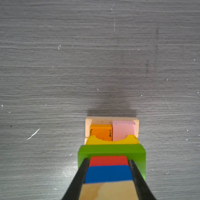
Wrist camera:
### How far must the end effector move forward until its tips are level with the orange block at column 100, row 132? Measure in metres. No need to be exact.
0.05 m

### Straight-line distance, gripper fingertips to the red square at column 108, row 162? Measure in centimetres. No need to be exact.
1 cm

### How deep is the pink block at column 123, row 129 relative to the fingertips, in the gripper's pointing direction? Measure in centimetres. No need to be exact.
5 cm

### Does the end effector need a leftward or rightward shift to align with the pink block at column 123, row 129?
right

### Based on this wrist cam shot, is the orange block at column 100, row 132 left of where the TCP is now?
yes

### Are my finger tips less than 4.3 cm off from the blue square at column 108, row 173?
yes

